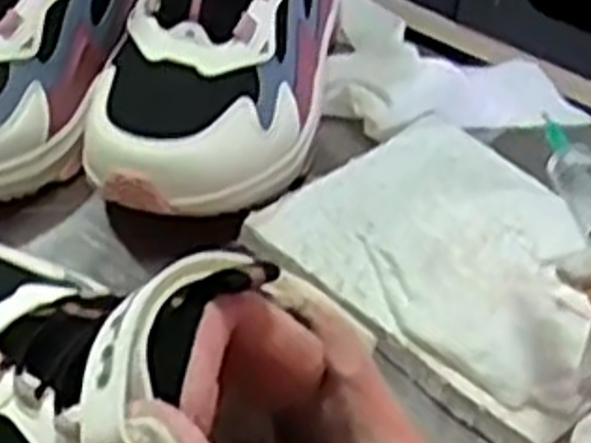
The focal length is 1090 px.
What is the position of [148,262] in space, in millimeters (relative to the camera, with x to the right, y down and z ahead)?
(-66, 18, 488)

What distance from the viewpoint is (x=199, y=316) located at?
0.280 m

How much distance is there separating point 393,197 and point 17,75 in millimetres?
179

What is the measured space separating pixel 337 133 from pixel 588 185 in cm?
21.4

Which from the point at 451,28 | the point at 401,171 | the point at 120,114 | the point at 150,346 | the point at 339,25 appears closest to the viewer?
the point at 150,346

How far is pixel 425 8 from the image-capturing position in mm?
1840

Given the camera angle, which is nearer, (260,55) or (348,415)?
(348,415)

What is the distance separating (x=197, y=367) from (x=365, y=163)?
0.850 feet

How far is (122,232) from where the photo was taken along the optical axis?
1.621 feet

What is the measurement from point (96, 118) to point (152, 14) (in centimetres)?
6.2

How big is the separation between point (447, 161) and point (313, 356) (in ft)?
0.826

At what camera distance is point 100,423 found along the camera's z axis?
282 millimetres

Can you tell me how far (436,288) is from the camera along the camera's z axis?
445 millimetres

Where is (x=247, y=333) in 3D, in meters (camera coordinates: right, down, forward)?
(-0.013, 0.029, 0.290)

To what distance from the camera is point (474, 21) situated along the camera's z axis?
1776mm

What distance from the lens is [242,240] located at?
485 millimetres

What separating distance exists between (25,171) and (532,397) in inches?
9.27

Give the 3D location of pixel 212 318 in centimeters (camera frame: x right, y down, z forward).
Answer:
(-2.1, 2.4, 27.7)

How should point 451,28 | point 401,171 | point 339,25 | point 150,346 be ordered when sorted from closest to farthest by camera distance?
point 150,346, point 401,171, point 339,25, point 451,28

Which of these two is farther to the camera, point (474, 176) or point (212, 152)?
point (474, 176)

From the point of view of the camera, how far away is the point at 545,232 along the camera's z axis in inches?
18.92

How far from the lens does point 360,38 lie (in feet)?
1.959

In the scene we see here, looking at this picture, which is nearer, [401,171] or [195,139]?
[195,139]
